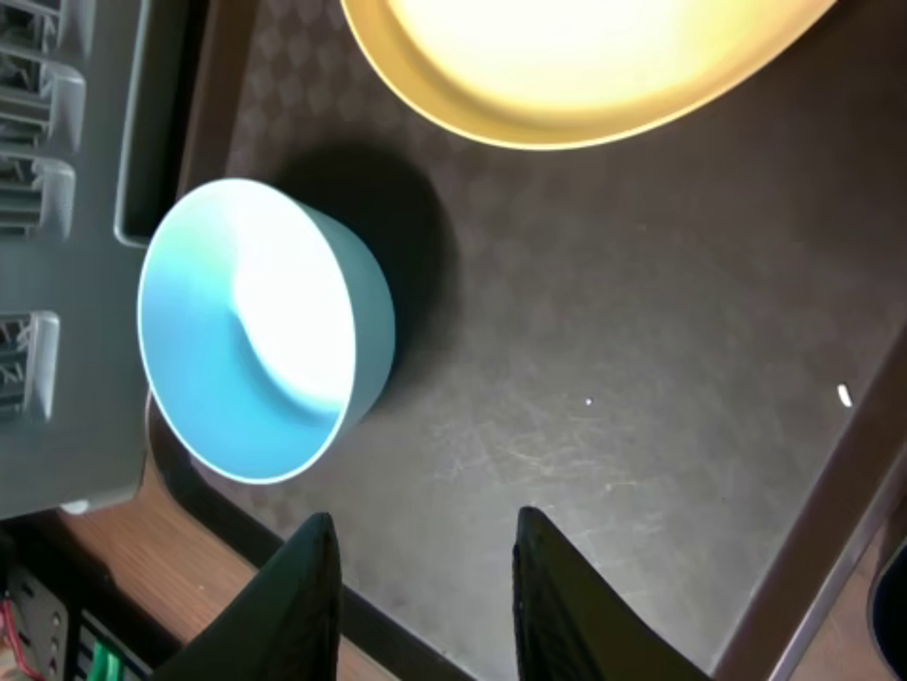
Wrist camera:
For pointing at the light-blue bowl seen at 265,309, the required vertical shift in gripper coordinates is down.
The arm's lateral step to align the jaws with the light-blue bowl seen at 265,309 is 7.2 centimeters left.
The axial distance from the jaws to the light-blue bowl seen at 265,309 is 19.8 centimeters.
